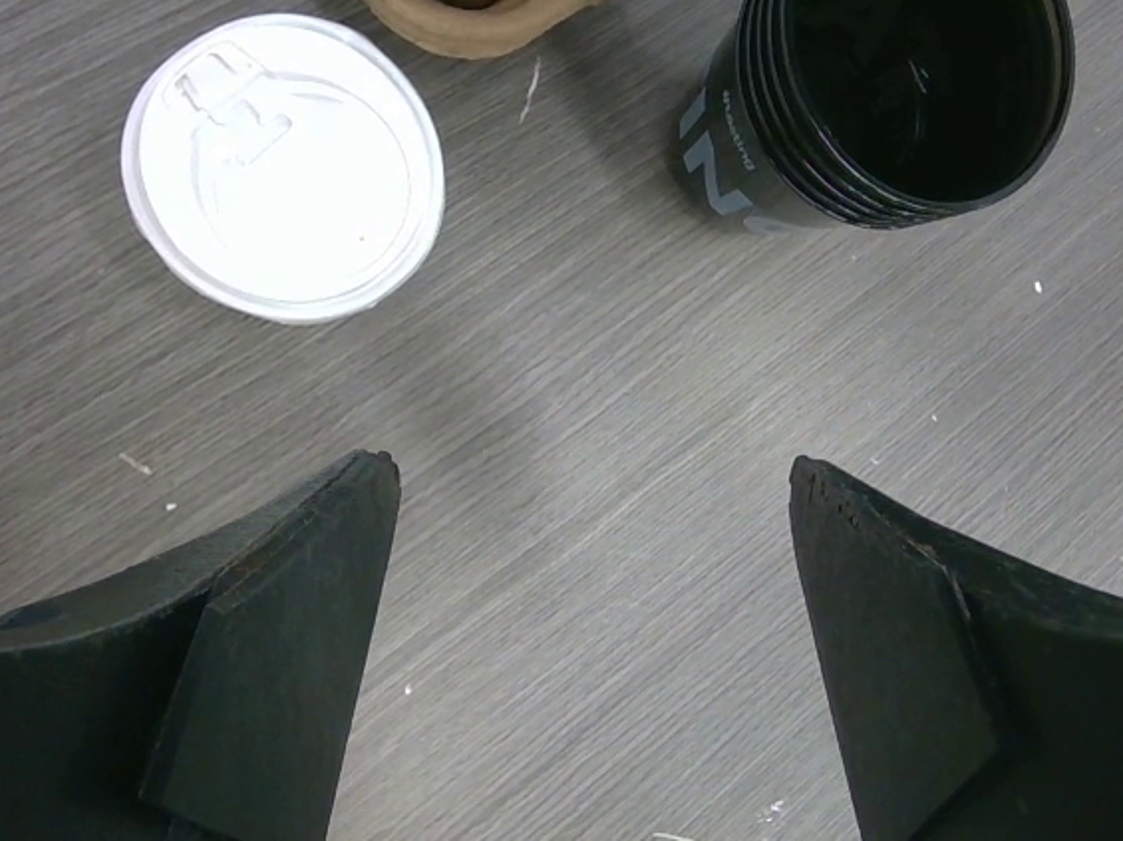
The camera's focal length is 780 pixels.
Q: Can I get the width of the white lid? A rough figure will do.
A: 9 cm
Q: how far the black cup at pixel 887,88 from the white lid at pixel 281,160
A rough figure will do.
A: 19 cm
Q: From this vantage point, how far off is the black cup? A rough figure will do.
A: 25 cm
